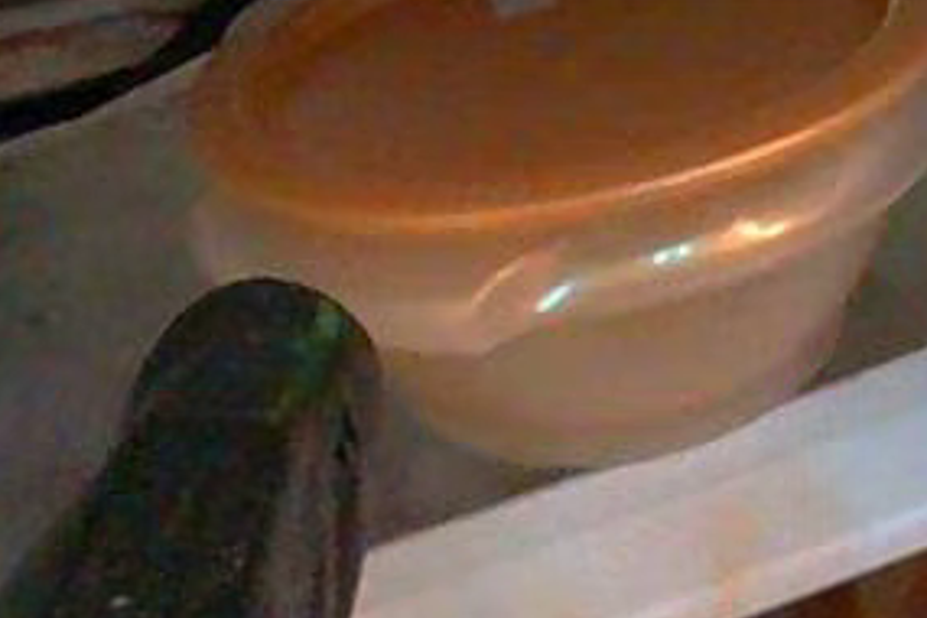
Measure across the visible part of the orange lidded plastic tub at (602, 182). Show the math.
Actual span ≈ 11.1 cm
Edges: (198, 195), (923, 172)
Apparent span = √((923 − 198)² + (195 − 172)²) = 725 px
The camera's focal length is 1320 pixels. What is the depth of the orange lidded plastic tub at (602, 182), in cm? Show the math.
Depth = focal length × actual span ÷ apparent span = 1320 × 11.1 ÷ 725 = 20.2 cm
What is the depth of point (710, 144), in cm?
18.7
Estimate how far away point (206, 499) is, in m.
0.070
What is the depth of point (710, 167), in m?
0.183
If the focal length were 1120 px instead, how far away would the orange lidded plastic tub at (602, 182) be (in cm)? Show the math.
Depth = focal length × actual span ÷ apparent span = 1120 × 11.1 ÷ 725 = 17.1 cm
